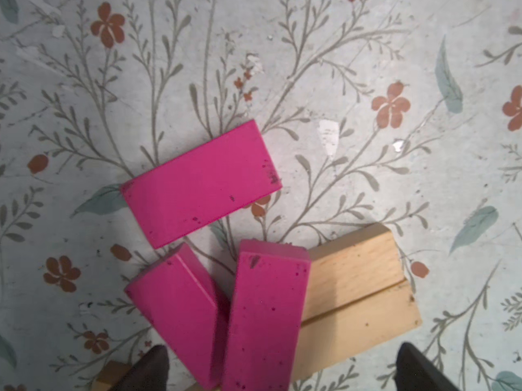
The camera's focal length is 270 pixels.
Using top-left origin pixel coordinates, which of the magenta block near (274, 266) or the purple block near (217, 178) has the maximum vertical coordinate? the magenta block
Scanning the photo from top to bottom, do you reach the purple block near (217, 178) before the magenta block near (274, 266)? yes
